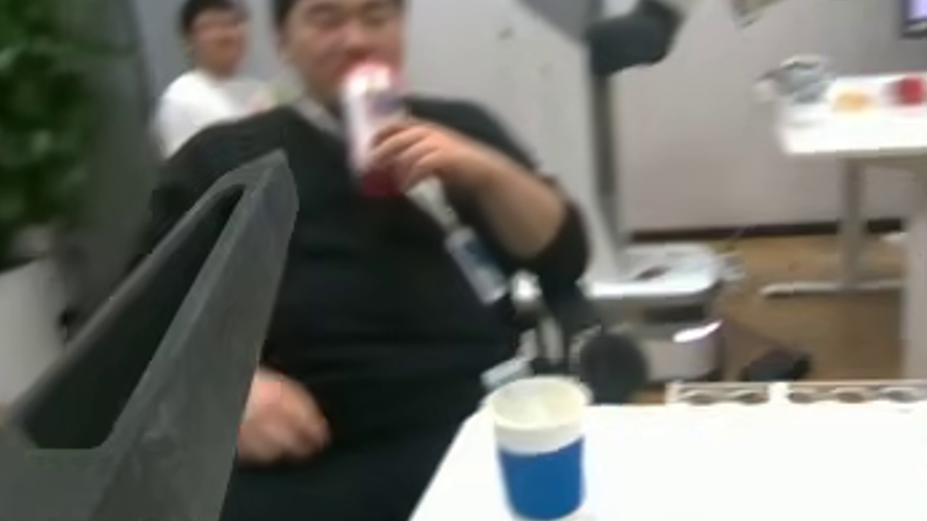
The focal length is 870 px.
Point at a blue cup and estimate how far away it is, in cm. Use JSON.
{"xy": [535, 407], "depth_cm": 64.7}
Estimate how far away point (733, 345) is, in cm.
261.5
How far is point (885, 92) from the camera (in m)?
2.417
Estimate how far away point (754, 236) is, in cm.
369.5
